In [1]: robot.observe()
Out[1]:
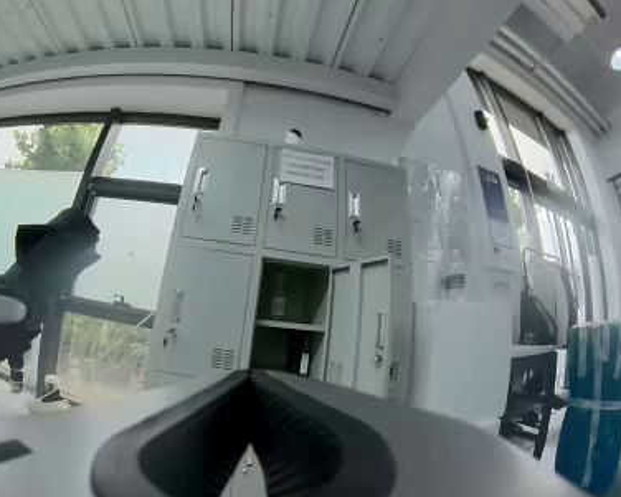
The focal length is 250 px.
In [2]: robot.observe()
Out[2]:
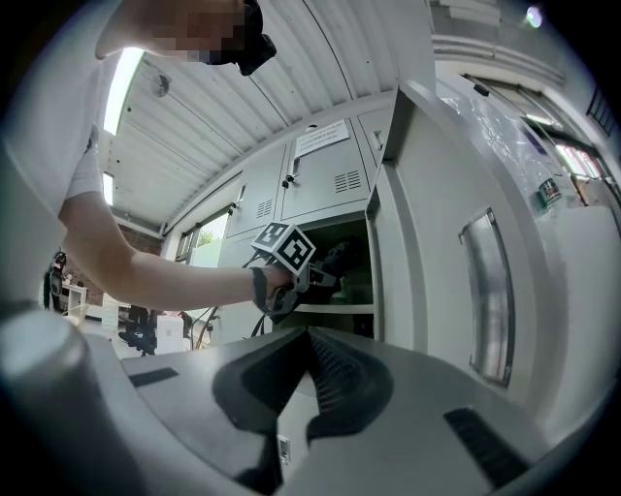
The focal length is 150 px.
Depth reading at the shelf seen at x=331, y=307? 0.350 m
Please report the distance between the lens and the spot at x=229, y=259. 0.494 m
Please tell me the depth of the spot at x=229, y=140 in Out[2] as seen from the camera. 1.336 m
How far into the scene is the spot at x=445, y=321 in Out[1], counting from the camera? 0.836 m
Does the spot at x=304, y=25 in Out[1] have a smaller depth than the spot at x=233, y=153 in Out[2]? yes
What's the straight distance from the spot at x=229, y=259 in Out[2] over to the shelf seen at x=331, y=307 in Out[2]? 0.392 m
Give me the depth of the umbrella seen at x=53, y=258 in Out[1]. 0.176 m
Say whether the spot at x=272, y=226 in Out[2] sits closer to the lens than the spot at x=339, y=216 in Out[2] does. yes
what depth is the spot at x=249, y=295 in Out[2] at 0.236 m
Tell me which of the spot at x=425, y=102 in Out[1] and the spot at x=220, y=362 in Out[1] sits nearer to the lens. the spot at x=220, y=362 in Out[1]
